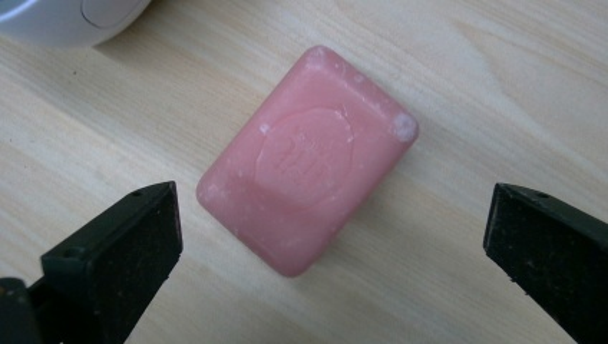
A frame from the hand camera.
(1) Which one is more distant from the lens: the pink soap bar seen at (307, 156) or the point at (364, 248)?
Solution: The point at (364, 248).
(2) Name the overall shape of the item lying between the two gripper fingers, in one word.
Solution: Rectangular
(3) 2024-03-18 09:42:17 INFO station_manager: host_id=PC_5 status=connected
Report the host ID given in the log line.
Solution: PC_5
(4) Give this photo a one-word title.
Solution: Soap
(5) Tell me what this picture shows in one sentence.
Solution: A pink bar of soap with an oval mark on top lies on a light wood-grain surface between two black gripper fingers, with part of a white rounded object at the top left.
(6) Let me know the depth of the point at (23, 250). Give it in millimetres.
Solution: Approx. 148 millimeters.
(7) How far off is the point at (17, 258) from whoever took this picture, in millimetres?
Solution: Approx. 148 millimeters.
